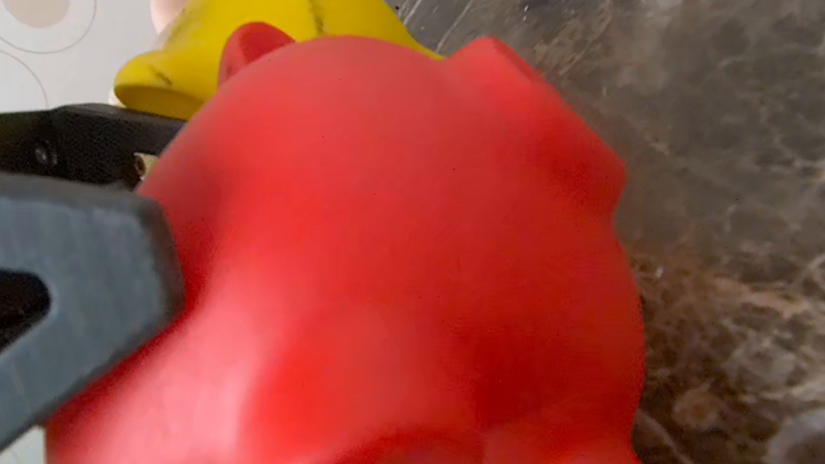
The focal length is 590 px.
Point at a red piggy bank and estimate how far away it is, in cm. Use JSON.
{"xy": [397, 355], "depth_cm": 7.2}
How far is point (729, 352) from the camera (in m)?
0.109
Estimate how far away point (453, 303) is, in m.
0.077
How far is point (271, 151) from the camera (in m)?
0.082
